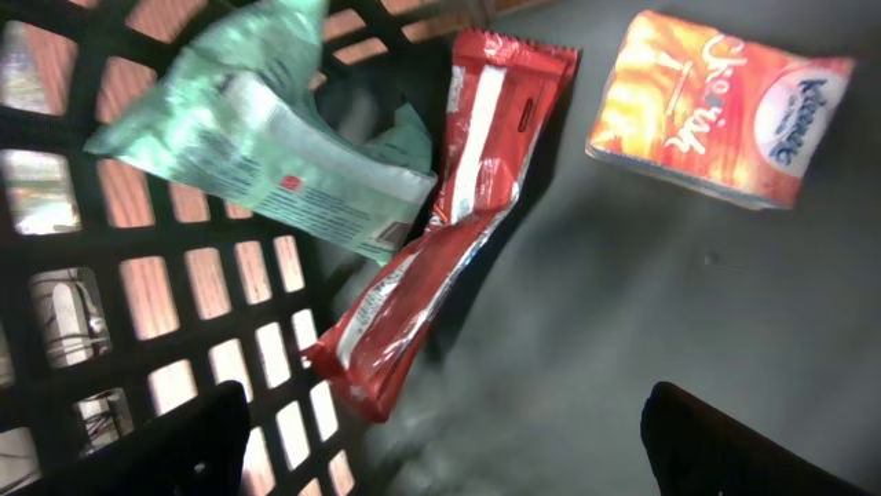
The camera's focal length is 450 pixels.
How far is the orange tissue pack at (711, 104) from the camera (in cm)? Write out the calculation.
Actual size ≈ 7.4 cm
Edge pixels: (611, 71), (820, 140)
Apparent size = √((820 − 611)² + (140 − 71)²) = 220 px
Depth = focal length × actual size ÷ apparent size = 450 × 7.4 ÷ 220 = 15.1 cm
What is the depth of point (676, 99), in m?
0.157
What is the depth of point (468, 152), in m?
0.183
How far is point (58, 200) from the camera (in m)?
0.120
